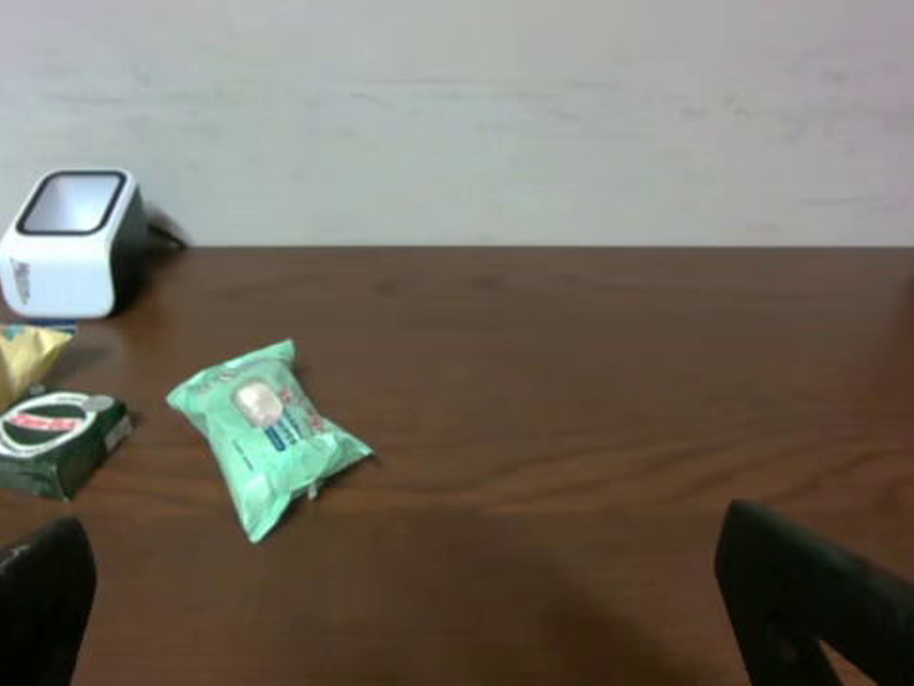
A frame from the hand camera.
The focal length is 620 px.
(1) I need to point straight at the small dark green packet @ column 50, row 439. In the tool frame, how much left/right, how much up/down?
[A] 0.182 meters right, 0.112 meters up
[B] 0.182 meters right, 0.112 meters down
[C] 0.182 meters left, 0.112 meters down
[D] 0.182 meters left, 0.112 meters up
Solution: C
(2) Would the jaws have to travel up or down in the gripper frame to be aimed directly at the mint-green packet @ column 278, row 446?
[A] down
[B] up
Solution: A
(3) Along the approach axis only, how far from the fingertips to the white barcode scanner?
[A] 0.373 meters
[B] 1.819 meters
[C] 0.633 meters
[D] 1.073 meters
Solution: A
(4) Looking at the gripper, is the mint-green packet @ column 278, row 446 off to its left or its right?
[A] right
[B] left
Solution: B
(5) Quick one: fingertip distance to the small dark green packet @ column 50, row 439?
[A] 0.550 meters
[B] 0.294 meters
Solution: B
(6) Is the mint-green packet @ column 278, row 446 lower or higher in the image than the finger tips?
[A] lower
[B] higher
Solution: B
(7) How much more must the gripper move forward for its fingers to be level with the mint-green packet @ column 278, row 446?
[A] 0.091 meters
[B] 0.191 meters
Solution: B
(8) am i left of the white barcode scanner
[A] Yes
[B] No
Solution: B
